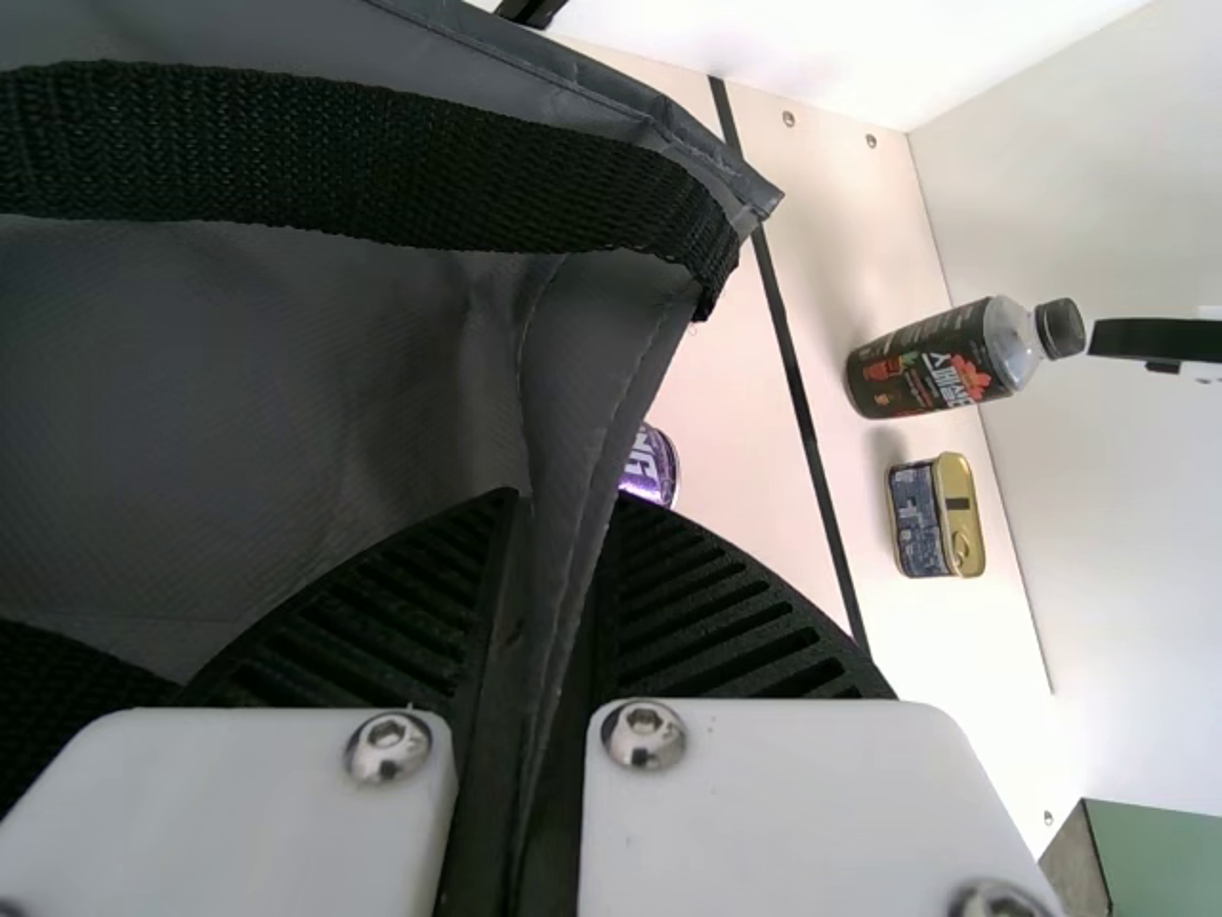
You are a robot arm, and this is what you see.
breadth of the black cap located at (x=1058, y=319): 3.2 cm.
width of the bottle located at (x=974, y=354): 6.8 cm.
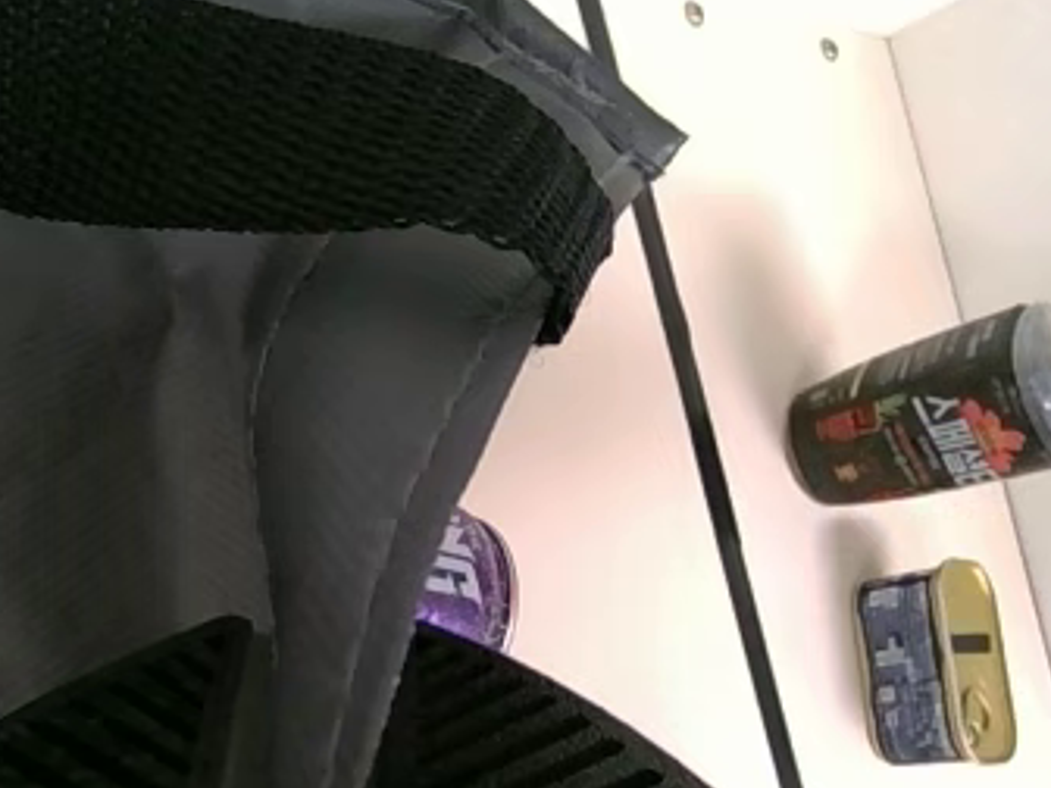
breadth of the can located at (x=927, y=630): 6.5 cm.
